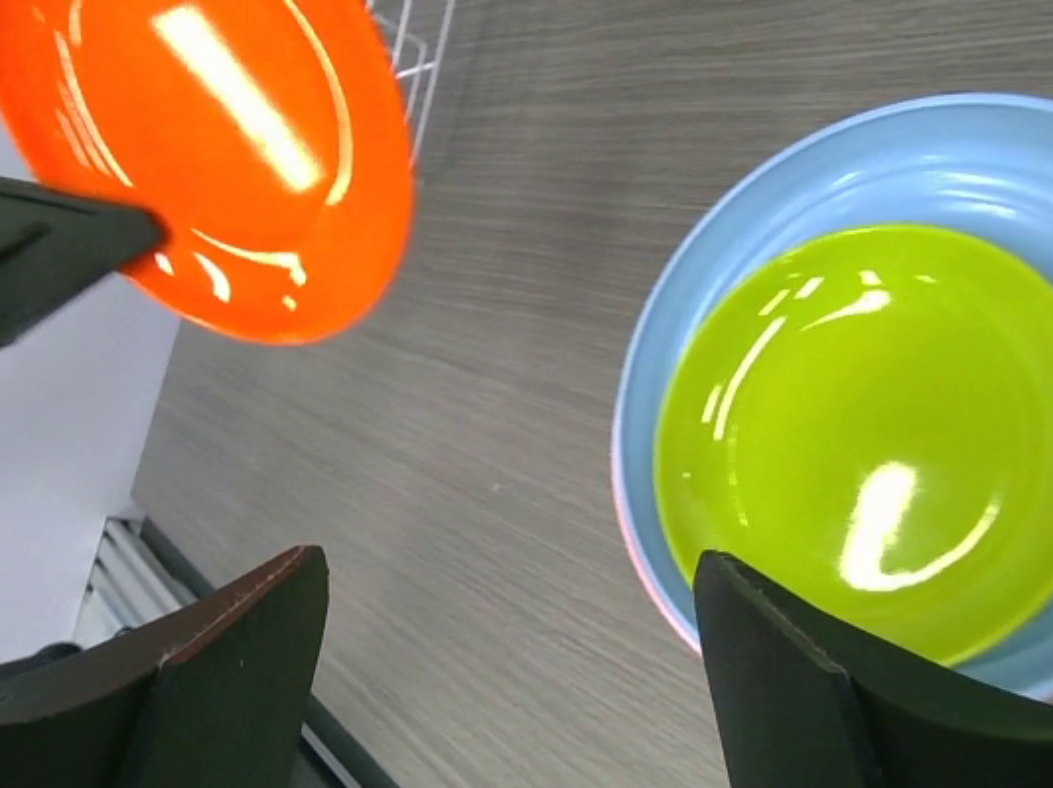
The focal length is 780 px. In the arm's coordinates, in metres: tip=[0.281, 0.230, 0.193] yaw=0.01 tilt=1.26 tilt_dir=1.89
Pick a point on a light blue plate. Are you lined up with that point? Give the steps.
Light blue plate: pixel (1038, 176)
Spot straight below the gripper: (850, 618)
Offset right in the picture ≈ 0.081 m
Offset up in the picture ≈ 0.124 m
Picture right, in the arm's axes = (cos(yaw), sin(yaw)) = (cos(0.01), sin(0.01)) = (1.000, 0.010)
Picture up, in the arm's axes = (-sin(yaw), cos(yaw)) = (-0.010, 1.000)
Move = offset right · picture right + offset up · picture up = 0.081 · (1.000, 0.010) + 0.124 · (-0.010, 1.000) = (0.080, 0.125) m
Target = tip + move = (0.281, 0.230) + (0.080, 0.125) = (0.361, 0.355) m
Distance to move = √(0.080² + 0.125²) = 0.148 m
Lined up (within 0.02 m)? 0.148 ≥ 0.02, so no
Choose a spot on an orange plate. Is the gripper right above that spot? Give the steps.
Orange plate: pixel (245, 119)
Spot straight below the gripper: (850, 618)
Offset right in the picture ≈ -0.094 m
Offset up in the picture ≈ 0.143 m
Picture right, in the arm's axes = (cos(yaw), sin(yaw)) = (cos(0.01), sin(0.01)) = (1.000, 0.010)
Picture up, in the arm's axes = (-sin(yaw), cos(yaw)) = (-0.010, 1.000)
Move = offset right · picture right + offset up · picture up = -0.094 · (1.000, 0.010) + 0.143 · (-0.010, 1.000) = (-0.095, 0.142) m
Target = tip + move = (0.281, 0.230) + (-0.095, 0.142) = (0.186, 0.372) m
Distance to move = √((-0.095)² + 0.142²) = 0.171 m
Lined up (within 0.02 m)? 0.171 ≥ 0.02, so no
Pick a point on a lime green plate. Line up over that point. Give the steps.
Lime green plate: pixel (888, 418)
Spot straight below the gripper: (850, 618)
Offset right in the picture ≈ 0.027 m
Offset up in the picture ≈ 0.064 m
Picture right, in the arm's axes = (cos(yaw), sin(yaw)) = (cos(0.01), sin(0.01)) = (1.000, 0.010)
Picture up, in the arm's axes = (-sin(yaw), cos(yaw)) = (-0.010, 1.000)
Move = offset right · picture right + offset up · picture up = 0.027 · (1.000, 0.010) + 0.064 · (-0.010, 1.000) = (0.026, 0.064) m
Target = tip + move = (0.281, 0.230) + (0.026, 0.064) = (0.307, 0.294) m
Distance to move = √(0.026² + 0.064²) = 0.069 m
Already lined up (within 0.02 m)? 0.069 ≥ 0.02, so no
